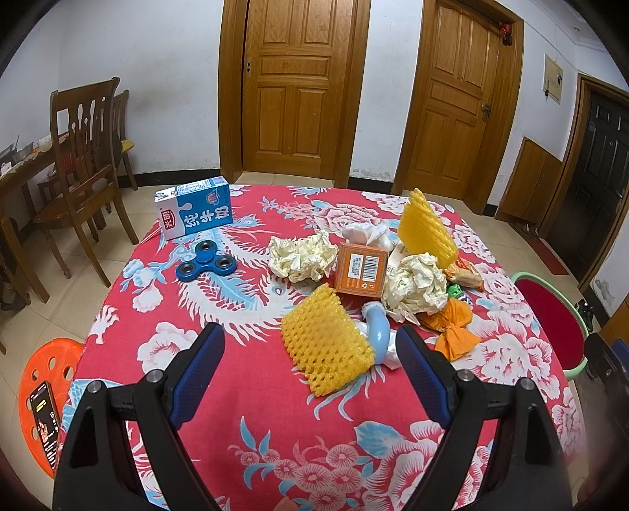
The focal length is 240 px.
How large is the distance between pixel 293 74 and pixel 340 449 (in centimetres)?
200.4

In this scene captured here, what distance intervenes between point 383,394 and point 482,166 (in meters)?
2.33

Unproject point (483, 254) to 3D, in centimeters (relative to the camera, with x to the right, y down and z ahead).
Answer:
(29.5, -0.9, 33.9)

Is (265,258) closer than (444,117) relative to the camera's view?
Yes

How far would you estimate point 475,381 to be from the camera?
63 millimetres

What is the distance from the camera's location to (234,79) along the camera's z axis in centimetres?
133.7

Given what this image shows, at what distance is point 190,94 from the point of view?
1283 mm

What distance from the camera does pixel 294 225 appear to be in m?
0.35

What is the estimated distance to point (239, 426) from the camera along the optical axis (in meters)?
0.14

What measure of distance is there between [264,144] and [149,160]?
102.2 centimetres

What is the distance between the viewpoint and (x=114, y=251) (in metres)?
1.12

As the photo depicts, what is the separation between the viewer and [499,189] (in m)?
1.67

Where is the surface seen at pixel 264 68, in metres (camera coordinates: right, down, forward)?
(-0.363, -1.461, 1.398)

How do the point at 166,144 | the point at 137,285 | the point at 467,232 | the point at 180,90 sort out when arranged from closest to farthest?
1. the point at 137,285
2. the point at 467,232
3. the point at 180,90
4. the point at 166,144

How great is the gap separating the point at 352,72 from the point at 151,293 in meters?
1.67

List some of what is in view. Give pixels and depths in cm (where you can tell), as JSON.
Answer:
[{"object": "orange carton", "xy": [360, 270], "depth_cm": 21.3}, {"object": "orange wrapper", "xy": [452, 326], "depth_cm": 20.4}, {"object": "table", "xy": [243, 397], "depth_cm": 16.2}, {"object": "yellow foam net", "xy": [326, 346]}, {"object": "milk box", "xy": [194, 212], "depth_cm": 30.4}, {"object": "blue spinner", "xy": [205, 266], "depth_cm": 25.9}]

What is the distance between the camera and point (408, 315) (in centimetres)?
21.0

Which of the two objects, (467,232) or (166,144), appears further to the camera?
(166,144)
